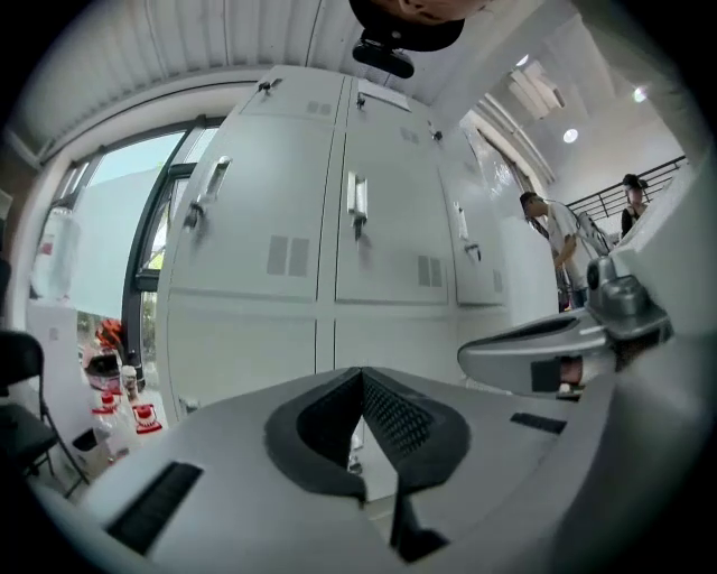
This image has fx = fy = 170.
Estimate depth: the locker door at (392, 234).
about 32.1cm

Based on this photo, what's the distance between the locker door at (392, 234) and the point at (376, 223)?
about 3.8cm

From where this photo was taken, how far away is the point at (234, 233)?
about 22.9cm

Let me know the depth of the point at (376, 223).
about 31.2cm

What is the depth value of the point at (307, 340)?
about 25.4cm

